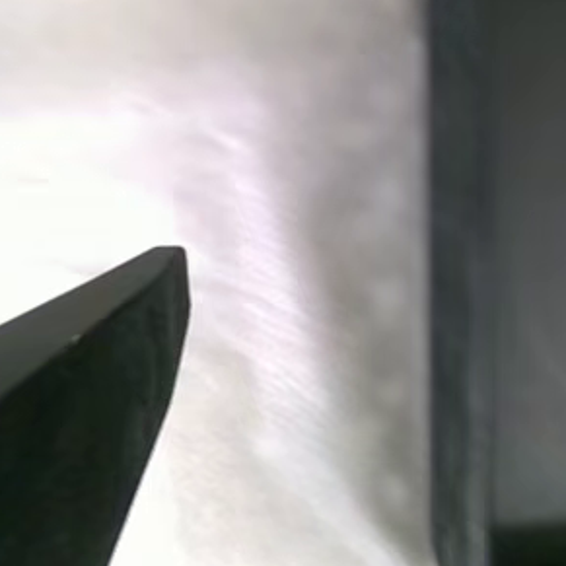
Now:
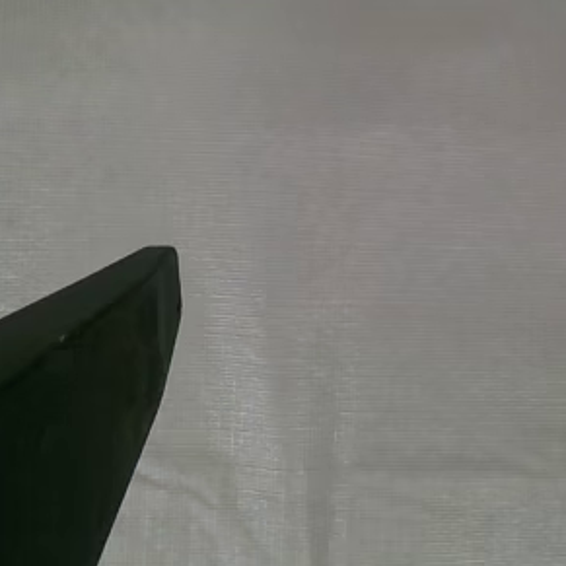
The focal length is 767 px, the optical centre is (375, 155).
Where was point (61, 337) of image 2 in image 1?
on the gripper
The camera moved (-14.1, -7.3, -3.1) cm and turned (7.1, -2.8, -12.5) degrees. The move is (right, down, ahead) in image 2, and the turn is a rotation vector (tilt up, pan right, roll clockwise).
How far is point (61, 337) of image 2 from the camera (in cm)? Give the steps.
Match in image 1: it moves with the camera, so can't triangulate
Depth by eye ≈ 7.5 cm
